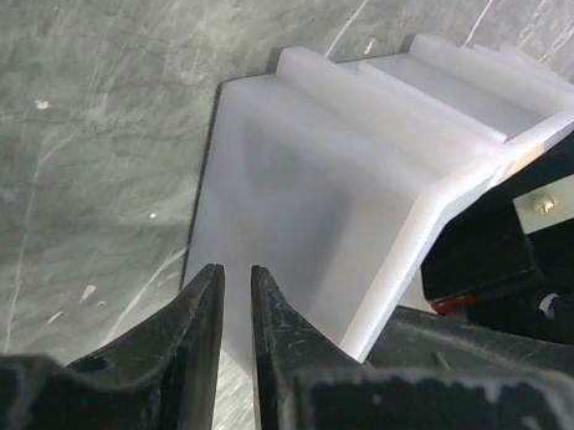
The surface at (76, 77) and the surface at (244, 199) sit about 0.061 metres from each other.
From the lens, the surface at (13, 175) is about 0.113 metres away.
The camera depth at the surface at (158, 246) is 0.173 metres.
Measured from the camera, the farther of the surface at (14, 322) and the surface at (563, 128) is the surface at (563, 128).
